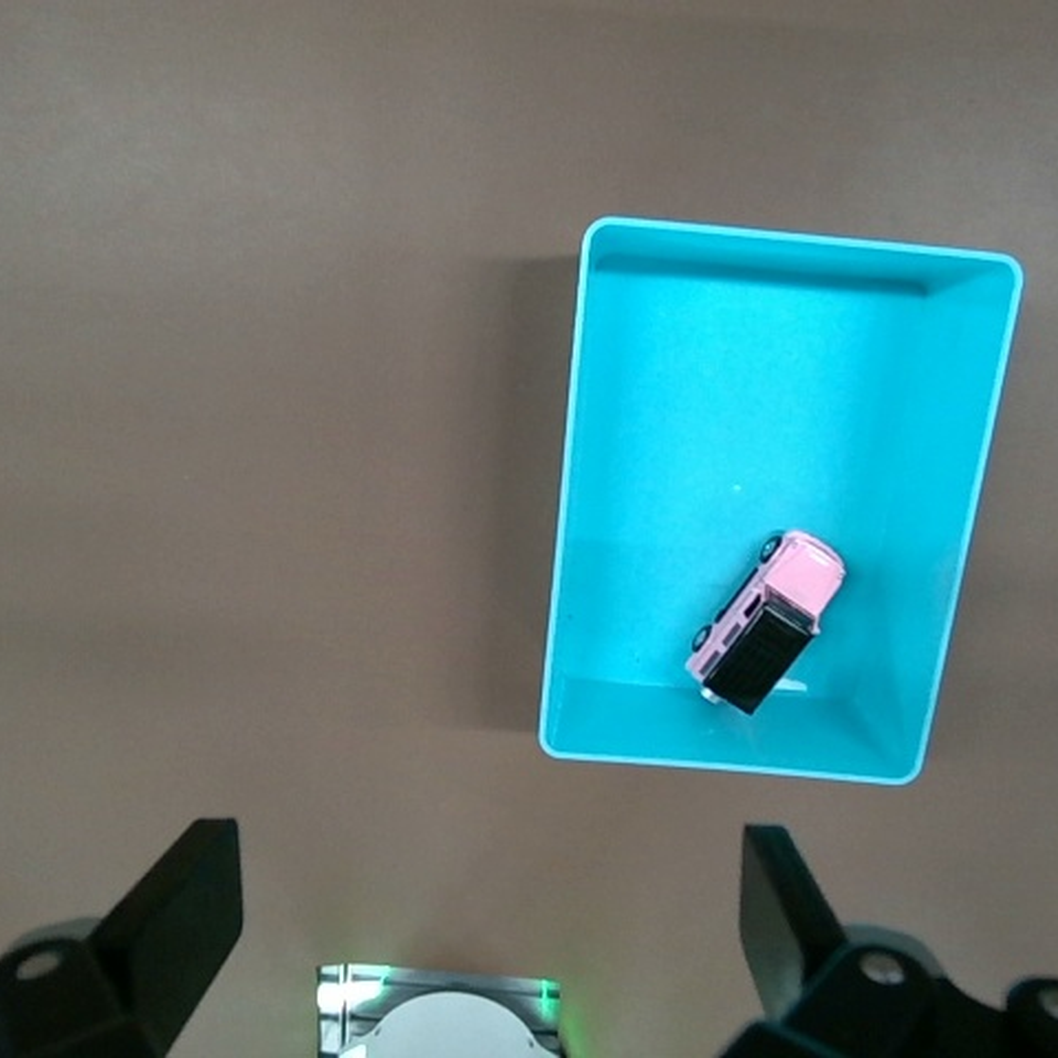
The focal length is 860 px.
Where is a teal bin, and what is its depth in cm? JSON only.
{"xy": [607, 486], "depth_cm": 58.2}
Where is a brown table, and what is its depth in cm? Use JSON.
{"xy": [179, 444], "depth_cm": 58.3}
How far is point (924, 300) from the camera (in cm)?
55.0
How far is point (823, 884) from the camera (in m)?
0.649
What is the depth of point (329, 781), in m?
0.638
